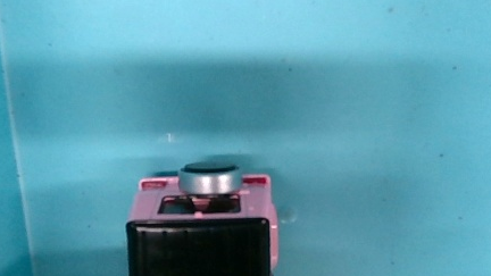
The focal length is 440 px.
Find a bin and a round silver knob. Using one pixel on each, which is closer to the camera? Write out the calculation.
Bin: at (376, 42), depth ≈ 16.8 cm
Round silver knob: at (200, 178), depth ≈ 14.4 cm
Compare the depths: 14.4 < 16.8
Closer: round silver knob
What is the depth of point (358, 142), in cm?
18.0
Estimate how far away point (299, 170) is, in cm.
18.1
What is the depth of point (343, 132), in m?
0.178
